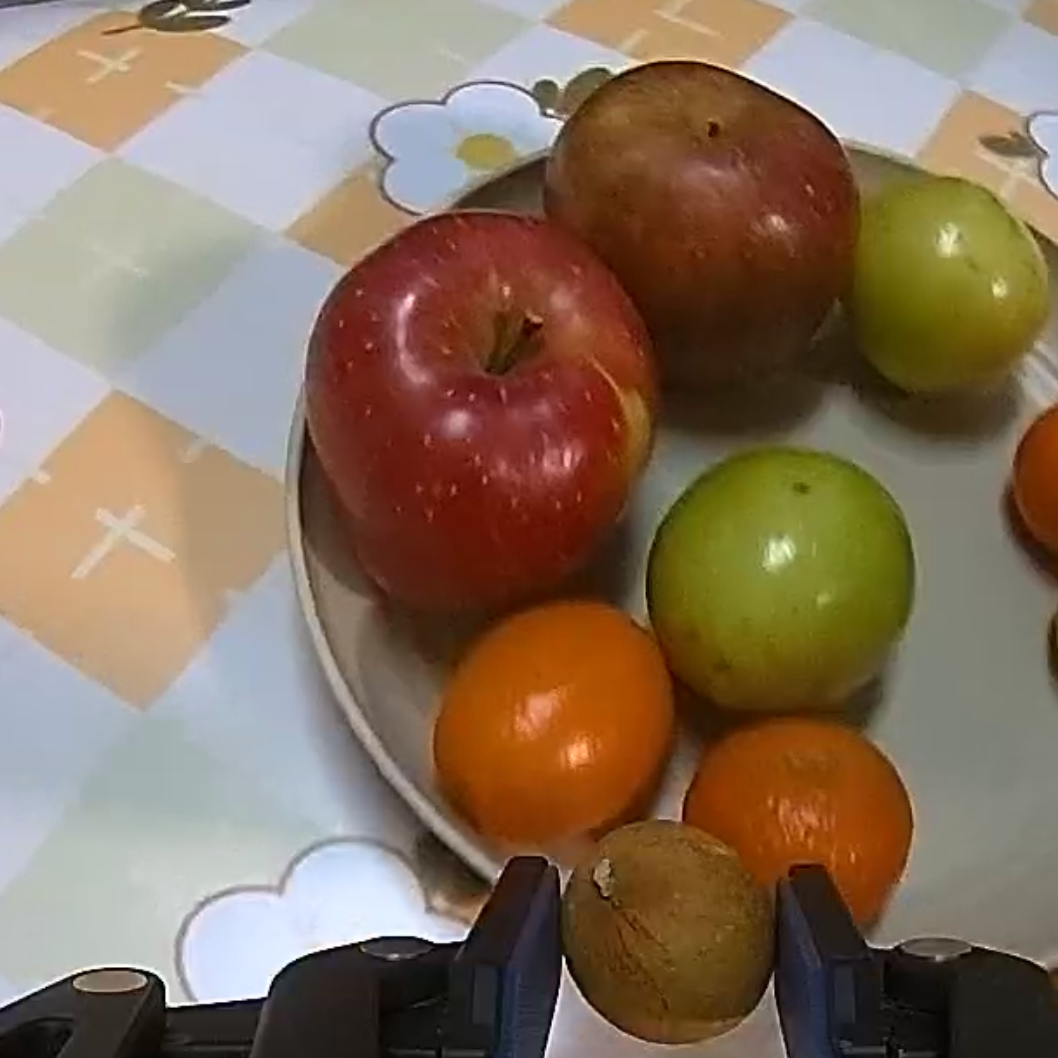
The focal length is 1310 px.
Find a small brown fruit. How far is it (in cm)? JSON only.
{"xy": [662, 928], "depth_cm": 14.7}
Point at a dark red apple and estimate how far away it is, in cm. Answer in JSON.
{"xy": [477, 354], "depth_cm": 20.5}
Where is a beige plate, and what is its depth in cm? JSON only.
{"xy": [1057, 818], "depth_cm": 24.1}
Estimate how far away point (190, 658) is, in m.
0.233
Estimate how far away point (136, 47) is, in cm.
31.3
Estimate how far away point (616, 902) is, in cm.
14.9
